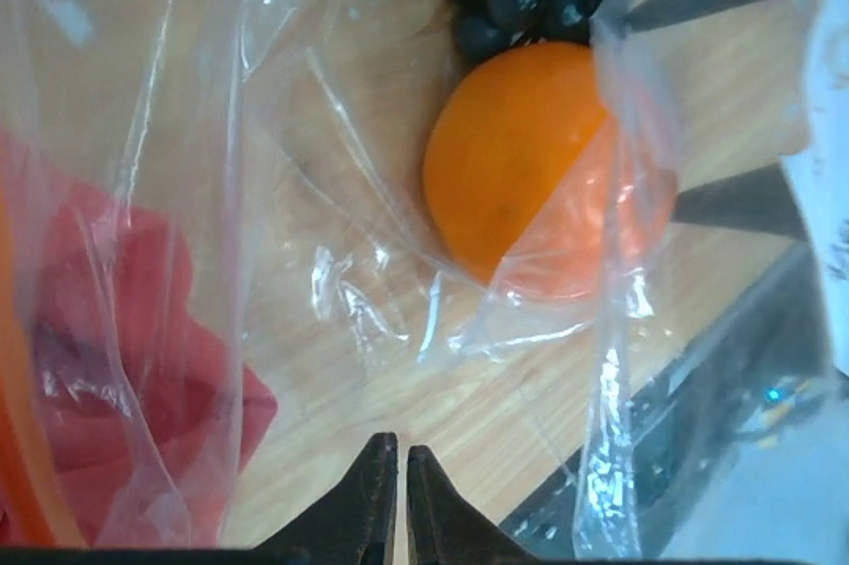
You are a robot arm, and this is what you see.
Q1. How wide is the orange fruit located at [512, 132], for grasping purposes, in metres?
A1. around 0.058 metres

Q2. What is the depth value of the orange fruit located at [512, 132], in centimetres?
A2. around 17.9 centimetres

